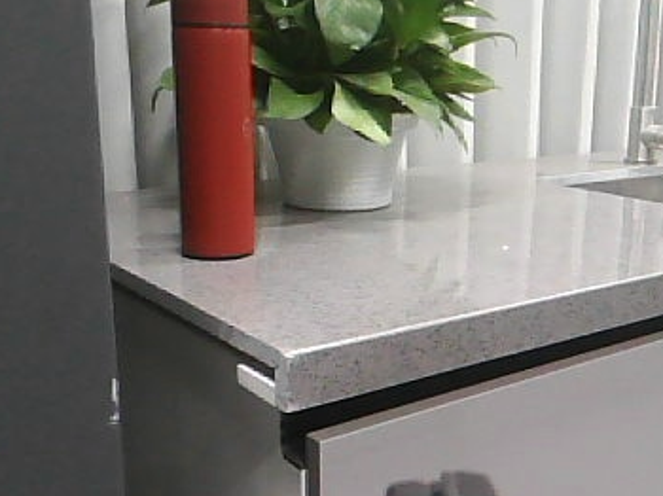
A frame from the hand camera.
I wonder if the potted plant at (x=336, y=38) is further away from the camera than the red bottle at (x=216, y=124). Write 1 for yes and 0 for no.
1
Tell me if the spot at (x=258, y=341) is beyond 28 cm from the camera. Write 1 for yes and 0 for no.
1
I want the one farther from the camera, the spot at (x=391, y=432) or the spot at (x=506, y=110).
spot at (x=506, y=110)
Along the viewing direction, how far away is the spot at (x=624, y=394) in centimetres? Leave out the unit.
86.0
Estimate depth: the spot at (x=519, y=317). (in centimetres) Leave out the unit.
76.7
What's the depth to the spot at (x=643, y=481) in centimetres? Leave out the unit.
89.5
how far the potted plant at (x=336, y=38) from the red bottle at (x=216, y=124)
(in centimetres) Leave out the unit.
22.2
